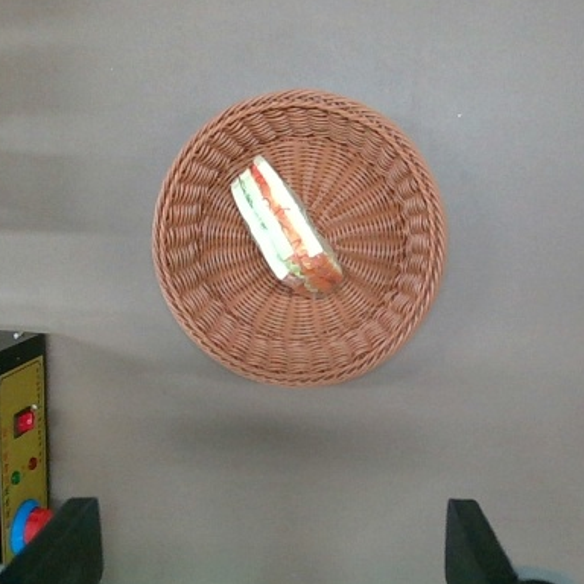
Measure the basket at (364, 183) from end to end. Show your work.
True size ~ 29.3 cm
Edges: (298, 90), (298, 385)
Size in pixels = 385 - 90 = 295 px
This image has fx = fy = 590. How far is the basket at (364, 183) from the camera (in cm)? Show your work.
Depth = focal length * true size / size in pixels = 590 * 29.3 / 295 = 58.6 cm
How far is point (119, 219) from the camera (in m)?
0.645
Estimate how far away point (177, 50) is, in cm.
61.2
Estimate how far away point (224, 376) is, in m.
0.673
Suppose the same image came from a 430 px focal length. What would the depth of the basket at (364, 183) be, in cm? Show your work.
Depth = focal length * true size / size in pixels = 430 * 29.3 / 295 = 42.7 cm
